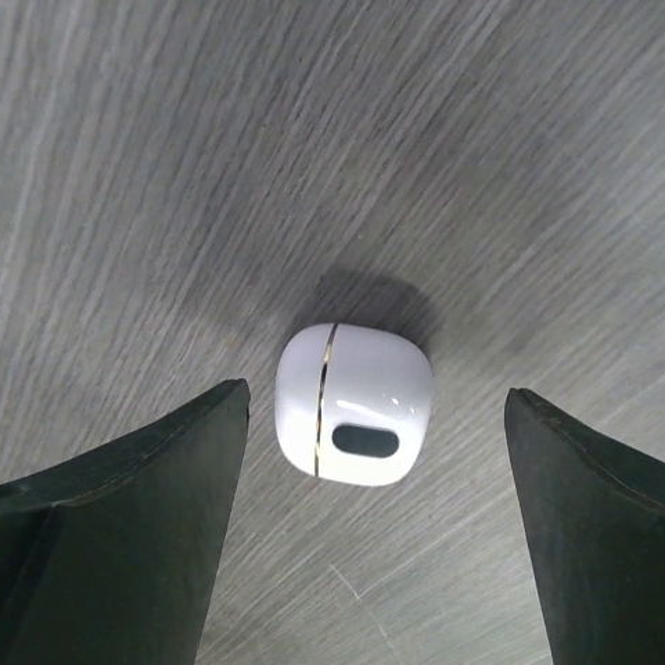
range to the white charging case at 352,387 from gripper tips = 0.009 m
